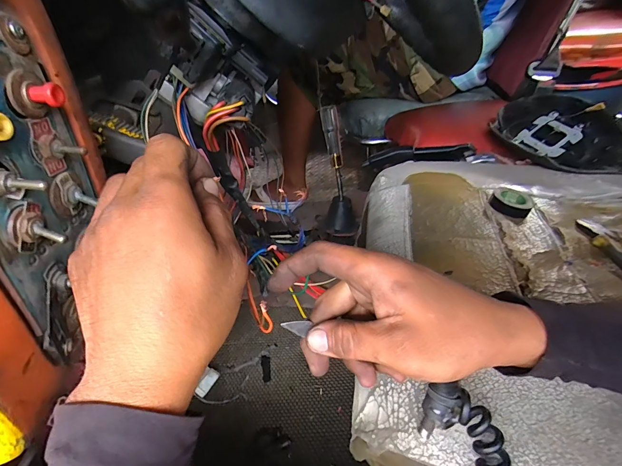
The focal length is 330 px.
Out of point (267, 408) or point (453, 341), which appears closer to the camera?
point (453, 341)

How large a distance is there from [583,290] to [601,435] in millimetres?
154

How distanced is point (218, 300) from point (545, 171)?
63.6 centimetres

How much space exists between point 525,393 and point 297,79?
94.5 cm

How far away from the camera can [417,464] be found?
26.3cm

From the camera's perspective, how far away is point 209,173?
217 millimetres

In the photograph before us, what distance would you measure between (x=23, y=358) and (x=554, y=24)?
3.657 ft

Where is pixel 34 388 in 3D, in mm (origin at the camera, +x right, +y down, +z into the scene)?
(-179, 101, 215)

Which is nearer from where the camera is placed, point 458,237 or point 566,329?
point 566,329

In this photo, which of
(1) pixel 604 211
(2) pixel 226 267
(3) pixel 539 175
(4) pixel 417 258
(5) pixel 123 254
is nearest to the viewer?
(5) pixel 123 254

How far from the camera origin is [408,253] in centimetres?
41.4

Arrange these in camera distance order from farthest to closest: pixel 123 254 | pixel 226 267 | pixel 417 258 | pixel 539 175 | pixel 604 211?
pixel 539 175
pixel 604 211
pixel 417 258
pixel 226 267
pixel 123 254

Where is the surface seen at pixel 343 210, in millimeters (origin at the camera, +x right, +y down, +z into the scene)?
(89, -61, 911)

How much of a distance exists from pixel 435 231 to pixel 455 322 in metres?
0.269

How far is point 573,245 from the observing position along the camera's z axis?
0.415m

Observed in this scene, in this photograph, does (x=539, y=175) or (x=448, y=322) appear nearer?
(x=448, y=322)

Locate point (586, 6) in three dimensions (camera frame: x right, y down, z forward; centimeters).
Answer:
(113.0, -93.1, 136.3)

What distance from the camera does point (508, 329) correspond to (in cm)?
19.0

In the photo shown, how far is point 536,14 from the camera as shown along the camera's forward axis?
33.80 inches

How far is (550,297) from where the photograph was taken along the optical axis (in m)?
0.342

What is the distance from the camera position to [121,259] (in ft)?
0.503

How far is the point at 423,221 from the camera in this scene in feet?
1.490

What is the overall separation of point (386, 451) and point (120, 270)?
0.256 metres
